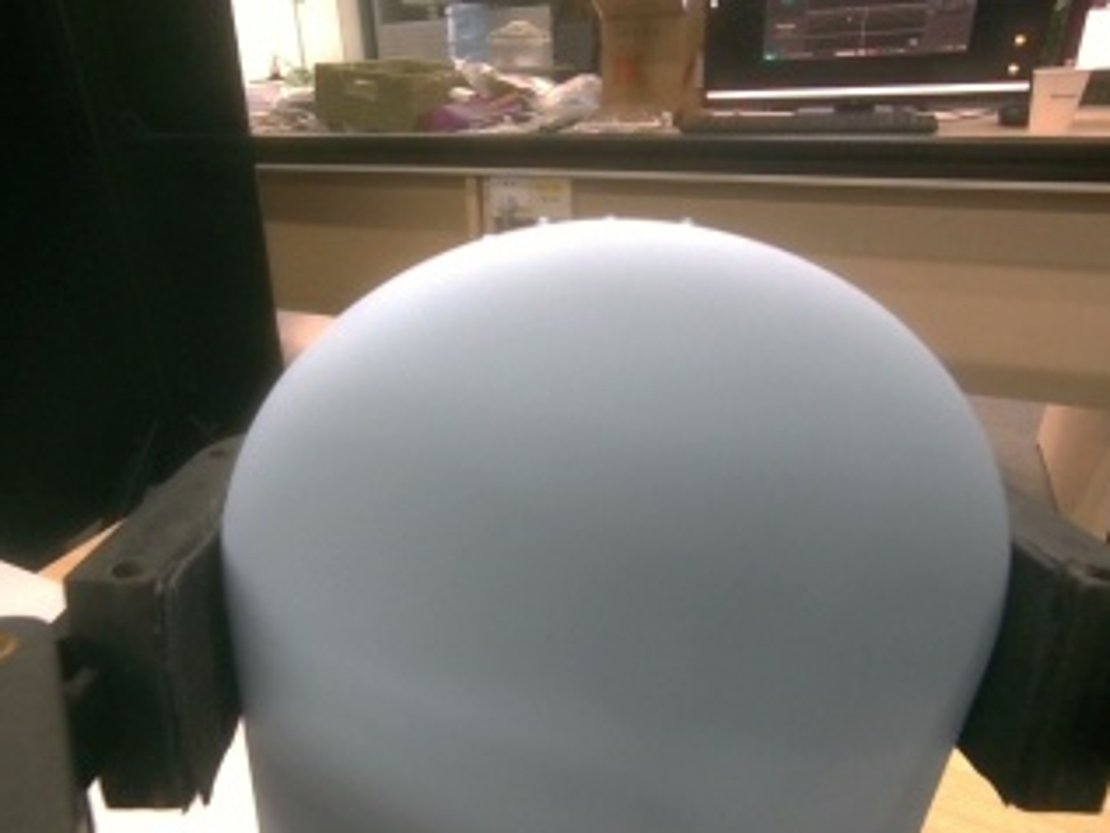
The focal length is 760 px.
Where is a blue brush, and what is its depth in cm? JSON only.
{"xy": [618, 526], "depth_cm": 6.4}
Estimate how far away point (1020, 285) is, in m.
1.279
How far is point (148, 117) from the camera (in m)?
1.187
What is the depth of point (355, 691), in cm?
6.9
